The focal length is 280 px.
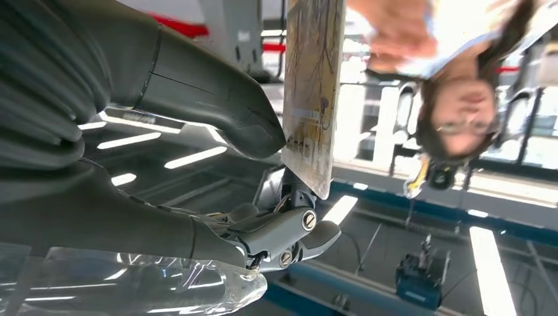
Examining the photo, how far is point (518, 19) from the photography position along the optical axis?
2.179 ft

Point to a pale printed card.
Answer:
[312,92]

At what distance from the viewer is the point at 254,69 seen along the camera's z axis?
1089 millimetres

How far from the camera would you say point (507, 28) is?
681mm

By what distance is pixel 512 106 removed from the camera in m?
1.565

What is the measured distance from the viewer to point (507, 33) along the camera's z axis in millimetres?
687

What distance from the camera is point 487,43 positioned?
703 mm
